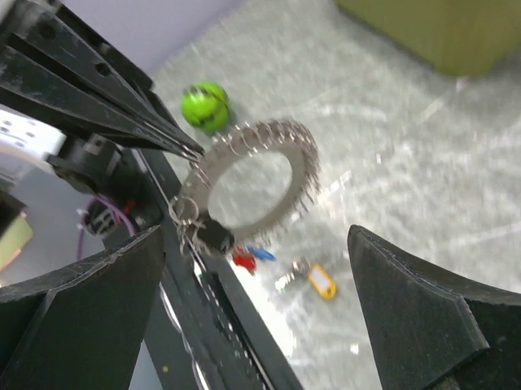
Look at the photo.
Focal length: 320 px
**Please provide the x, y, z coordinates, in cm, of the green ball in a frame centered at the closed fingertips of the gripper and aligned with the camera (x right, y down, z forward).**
(-9.2, -16.4, 36.0)

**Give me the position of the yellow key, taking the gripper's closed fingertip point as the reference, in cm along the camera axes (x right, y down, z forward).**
(7.1, 8.6, 24.5)

